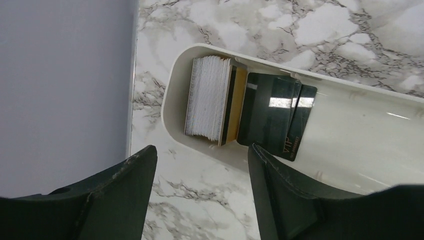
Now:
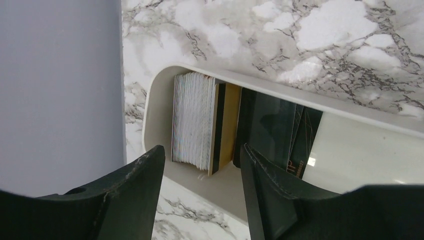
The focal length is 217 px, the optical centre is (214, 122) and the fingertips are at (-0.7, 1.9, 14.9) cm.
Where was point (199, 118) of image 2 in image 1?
[213, 96]
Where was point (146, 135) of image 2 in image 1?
[164, 112]
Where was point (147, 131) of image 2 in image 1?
[165, 109]
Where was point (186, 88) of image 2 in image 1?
[203, 70]
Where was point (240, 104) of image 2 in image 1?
[245, 88]
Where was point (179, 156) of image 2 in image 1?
[192, 130]
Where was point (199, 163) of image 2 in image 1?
[211, 135]
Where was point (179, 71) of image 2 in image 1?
[198, 54]
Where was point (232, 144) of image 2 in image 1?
[237, 124]
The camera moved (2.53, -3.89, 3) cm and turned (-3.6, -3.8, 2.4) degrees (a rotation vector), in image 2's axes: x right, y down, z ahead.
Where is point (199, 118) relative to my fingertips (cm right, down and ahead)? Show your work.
Match in image 1: (213, 96)
Lens distortion: small
With the camera's turn undone = (213, 96) rotated by (3.6, 3.8, -2.4) degrees = (226, 82)
Shift in y = 82 - 118 = -36 px
Pixels from centre = 82 - 122 = -40 px
Depth = (focal length × move down - pixels from centre × move ahead) / shift = (217 × (-3.89) - (-40) × 3) / (-36) = (-844.13 - (-120)) / (-36) = -724.13 / (-36) = 20.1 cm
Right of the camera = (x - centre x) × depth / focal length = (199 - 214) × 20.1 / 217 = -1.4 cm
Down from the camera = (y - centre y) × depth / focal length = (118 - 122) × 20.1 / 217 = -0.4 cm
Offset = (right, down, depth) - fingertips = (-1.4, -0.4, 20.1) - (-0.7, 1.9, 14.9) = (-0.7, -2.3, 5.2) cm
Between the fingers? no
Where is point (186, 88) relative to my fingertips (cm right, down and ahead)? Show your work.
Match in image 1: (203, 70)
Lens distortion: small
With the camera's turn undone = (203, 70) rotated by (3.6, 3.8, -2.4) degrees = (215, 56)
Shift in y = 56 - 88 = -32 px
Pixels from centre = 56 - 122 = -66 px
Depth = (focal length × move down - pixels from centre × move ahead) / shift = (217 × (-3.89) - (-66) × 3) / (-32) = (-844.13 - (-198)) / (-32) = -646.13 / (-32) = 20.2 cm
Right of the camera = (x - centre x) × depth / focal length = (186 - 214) × 20.2 / 217 = -2.6 cm
Down from the camera = (y - centre y) × depth / focal length = (88 - 122) × 20.2 / 217 = -3.2 cm
Offset = (right, down, depth) - fingertips = (-2.6, -3.2, 20.2) - (-0.7, 1.9, 14.9) = (-1.9, -5.1, 5.3) cm
Between the fingers? no
